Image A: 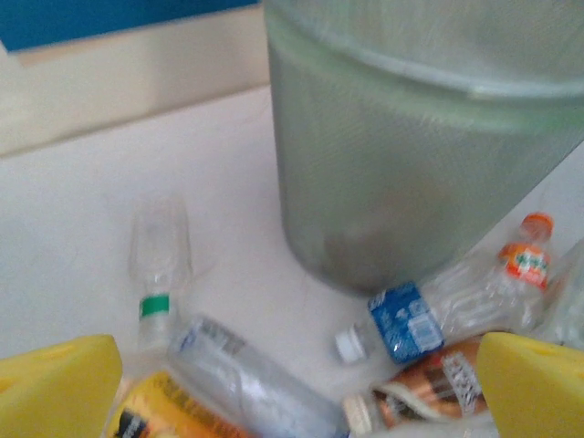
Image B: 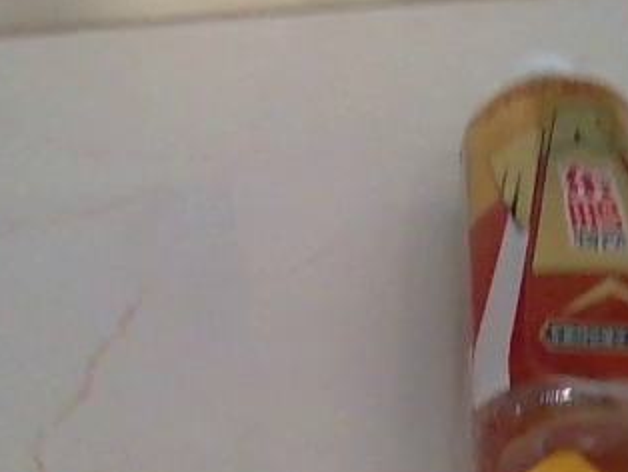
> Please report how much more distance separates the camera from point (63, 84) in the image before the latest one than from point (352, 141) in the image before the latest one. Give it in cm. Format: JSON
{"value_cm": 24.1}
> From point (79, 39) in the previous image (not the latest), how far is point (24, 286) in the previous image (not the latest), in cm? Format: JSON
{"value_cm": 29.5}
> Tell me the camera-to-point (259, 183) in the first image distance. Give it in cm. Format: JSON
{"value_cm": 47.4}
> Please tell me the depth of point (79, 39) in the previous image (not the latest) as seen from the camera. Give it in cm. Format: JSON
{"value_cm": 42.9}
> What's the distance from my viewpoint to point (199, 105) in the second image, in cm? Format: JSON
{"value_cm": 39.5}
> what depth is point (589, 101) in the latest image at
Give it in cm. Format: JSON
{"value_cm": 26.8}
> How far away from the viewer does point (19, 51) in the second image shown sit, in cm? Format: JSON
{"value_cm": 44.4}
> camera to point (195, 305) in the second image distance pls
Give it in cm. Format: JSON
{"value_cm": 29.5}
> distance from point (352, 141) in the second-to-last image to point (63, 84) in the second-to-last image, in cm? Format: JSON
{"value_cm": 42.9}
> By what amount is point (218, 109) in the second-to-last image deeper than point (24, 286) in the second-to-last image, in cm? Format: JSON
{"value_cm": 18.0}
